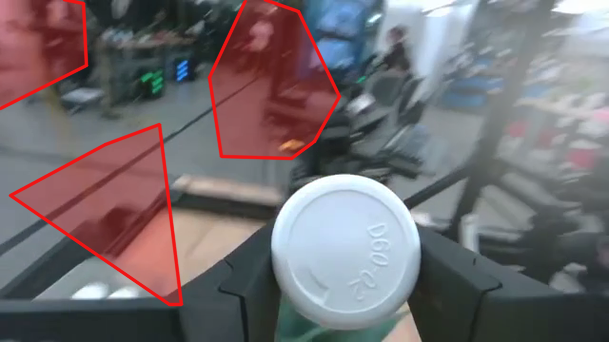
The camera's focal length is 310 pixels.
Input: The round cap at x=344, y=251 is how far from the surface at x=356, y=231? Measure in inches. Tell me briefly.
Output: Somewhere around 0.2 in.
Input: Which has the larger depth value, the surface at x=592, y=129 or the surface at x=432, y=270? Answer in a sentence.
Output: It would be the surface at x=592, y=129.
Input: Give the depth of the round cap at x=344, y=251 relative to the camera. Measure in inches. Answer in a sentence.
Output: It's 3.2 in away.
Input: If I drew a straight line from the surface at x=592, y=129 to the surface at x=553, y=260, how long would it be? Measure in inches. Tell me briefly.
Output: approx 146.8 in
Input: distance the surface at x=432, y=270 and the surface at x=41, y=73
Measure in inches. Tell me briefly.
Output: About 199.0 in apart.
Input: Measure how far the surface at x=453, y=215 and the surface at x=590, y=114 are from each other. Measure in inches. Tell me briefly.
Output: Best guess: 155.1 in.
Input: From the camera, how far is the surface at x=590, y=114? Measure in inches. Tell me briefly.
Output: About 133.9 in from the camera.
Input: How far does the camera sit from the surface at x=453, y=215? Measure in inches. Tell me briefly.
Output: Around 29.3 in.
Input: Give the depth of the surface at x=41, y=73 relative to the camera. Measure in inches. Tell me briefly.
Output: Looks like 146.4 in.
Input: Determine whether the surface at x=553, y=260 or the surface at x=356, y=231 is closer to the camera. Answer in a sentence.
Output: That would be the surface at x=356, y=231.
